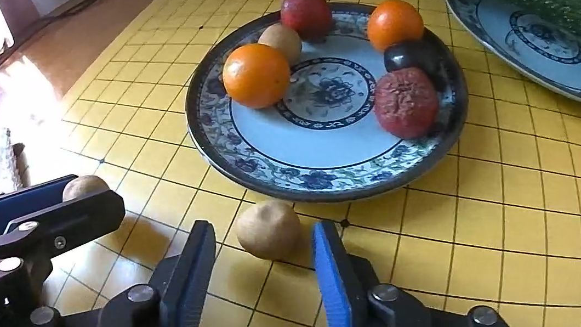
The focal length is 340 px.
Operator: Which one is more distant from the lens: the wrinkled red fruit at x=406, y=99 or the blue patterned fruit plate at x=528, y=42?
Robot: blue patterned fruit plate
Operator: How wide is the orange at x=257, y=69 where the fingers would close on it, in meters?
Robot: 0.033
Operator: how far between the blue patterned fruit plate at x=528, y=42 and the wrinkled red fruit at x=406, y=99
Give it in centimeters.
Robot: 13.9
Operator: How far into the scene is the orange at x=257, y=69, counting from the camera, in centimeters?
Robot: 16.0
